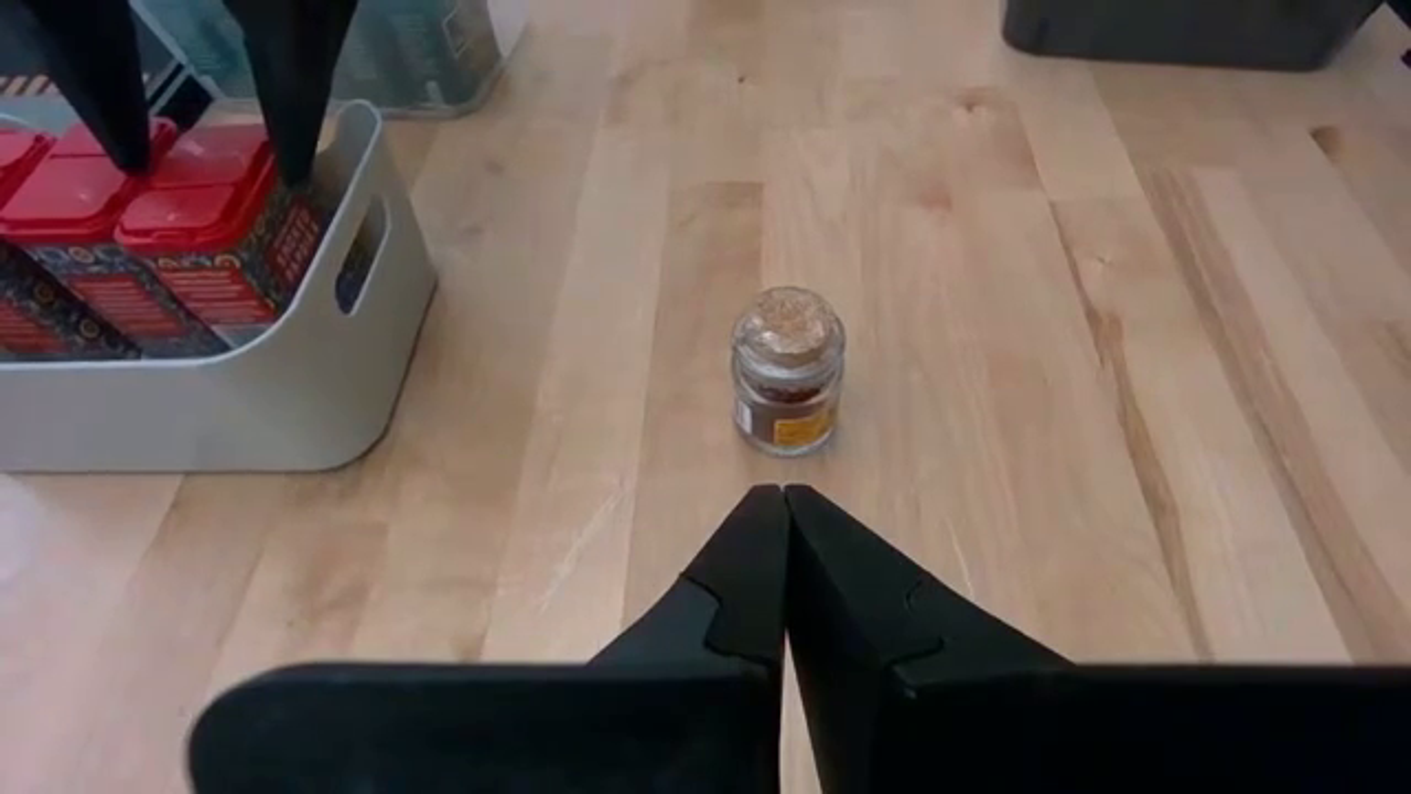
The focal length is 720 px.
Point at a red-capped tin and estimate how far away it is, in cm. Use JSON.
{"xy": [223, 230], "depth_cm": 24.7}
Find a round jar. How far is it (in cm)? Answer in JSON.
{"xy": [790, 340], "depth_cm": 23.5}
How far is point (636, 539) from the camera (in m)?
0.260
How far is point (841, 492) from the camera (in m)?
0.265
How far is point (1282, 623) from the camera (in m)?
0.229
